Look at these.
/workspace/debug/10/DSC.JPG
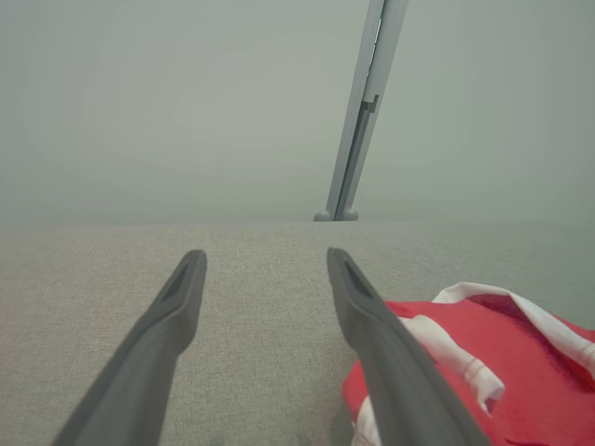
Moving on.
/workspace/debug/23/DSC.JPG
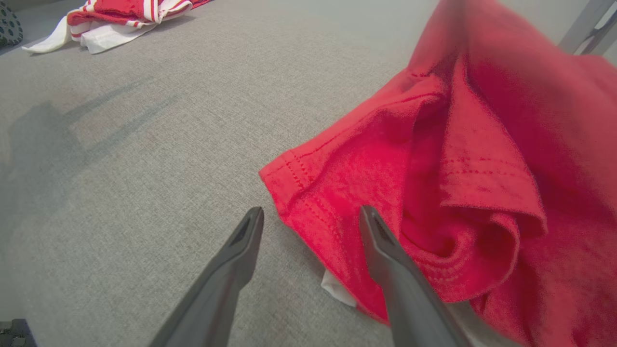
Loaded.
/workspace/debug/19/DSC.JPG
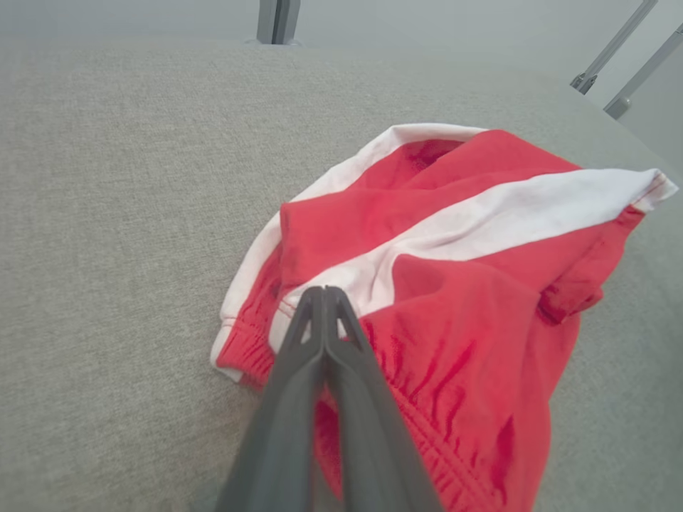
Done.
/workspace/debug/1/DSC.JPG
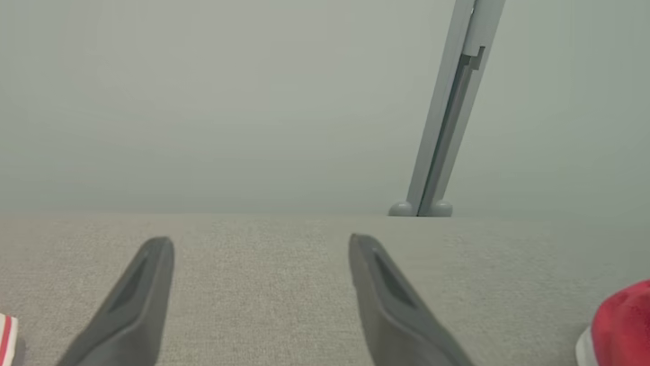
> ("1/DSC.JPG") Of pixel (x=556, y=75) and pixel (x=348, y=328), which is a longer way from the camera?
Probably pixel (x=556, y=75).
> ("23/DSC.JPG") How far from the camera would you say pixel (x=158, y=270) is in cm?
Approximately 12.9 cm.
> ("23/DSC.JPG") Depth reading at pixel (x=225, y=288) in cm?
That's 6.8 cm.
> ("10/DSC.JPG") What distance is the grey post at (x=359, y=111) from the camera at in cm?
Roughly 66.5 cm from the viewpoint.
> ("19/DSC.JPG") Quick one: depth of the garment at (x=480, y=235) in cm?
It's about 17.8 cm away.
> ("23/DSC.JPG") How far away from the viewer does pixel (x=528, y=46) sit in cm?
About 7.6 cm.
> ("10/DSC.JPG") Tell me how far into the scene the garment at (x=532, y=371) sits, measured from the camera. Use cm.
About 19.9 cm from the camera.
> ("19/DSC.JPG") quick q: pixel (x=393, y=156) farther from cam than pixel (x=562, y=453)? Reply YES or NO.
YES.
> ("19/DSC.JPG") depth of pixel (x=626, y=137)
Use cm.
Roughly 48.2 cm from the viewpoint.
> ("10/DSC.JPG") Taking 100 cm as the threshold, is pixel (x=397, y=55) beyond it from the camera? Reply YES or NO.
NO.
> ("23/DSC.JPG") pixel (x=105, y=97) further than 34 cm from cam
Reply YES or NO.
NO.
